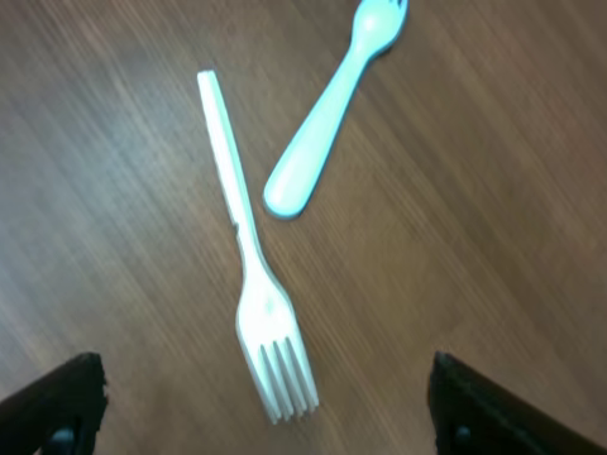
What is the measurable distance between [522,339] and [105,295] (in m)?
0.218

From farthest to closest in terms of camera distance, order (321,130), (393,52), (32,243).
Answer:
(393,52)
(321,130)
(32,243)

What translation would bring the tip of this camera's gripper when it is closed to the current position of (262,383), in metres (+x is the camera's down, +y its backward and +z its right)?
(0.039, -0.095, -0.010)

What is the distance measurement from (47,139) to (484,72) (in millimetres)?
244

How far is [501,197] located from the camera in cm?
24.4

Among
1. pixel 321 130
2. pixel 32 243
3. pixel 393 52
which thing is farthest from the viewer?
pixel 393 52

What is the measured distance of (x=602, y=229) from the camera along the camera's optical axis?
0.261 meters

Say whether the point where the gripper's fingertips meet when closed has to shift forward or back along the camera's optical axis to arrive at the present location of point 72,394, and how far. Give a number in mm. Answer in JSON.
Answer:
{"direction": "back", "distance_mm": 18}

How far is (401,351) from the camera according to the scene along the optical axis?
213 mm

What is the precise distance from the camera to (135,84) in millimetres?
195

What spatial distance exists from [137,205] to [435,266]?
156mm

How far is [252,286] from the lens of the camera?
194 millimetres

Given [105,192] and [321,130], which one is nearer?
[105,192]

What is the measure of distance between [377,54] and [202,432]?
0.704 feet

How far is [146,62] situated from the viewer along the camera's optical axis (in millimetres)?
198

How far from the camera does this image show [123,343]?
0.578 feet

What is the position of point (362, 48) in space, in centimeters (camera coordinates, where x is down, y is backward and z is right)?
(-9.8, -22.7, 3.2)

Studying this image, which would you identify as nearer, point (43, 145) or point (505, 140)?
point (43, 145)

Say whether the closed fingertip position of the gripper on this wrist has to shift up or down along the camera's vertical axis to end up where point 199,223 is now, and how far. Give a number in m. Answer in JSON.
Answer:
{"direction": "up", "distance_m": 0.036}

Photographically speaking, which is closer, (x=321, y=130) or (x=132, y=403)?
(x=132, y=403)

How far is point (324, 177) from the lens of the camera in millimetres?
216

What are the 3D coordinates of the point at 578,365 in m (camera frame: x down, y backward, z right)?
(0.078, -0.242, 0.154)

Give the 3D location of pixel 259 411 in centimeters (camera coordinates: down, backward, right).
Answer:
(8.5, -18.9, -2.0)

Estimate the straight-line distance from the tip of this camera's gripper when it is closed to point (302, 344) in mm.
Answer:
107

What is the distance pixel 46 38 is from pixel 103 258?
0.361 feet

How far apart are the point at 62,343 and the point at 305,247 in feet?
0.390

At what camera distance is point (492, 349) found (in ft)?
0.748
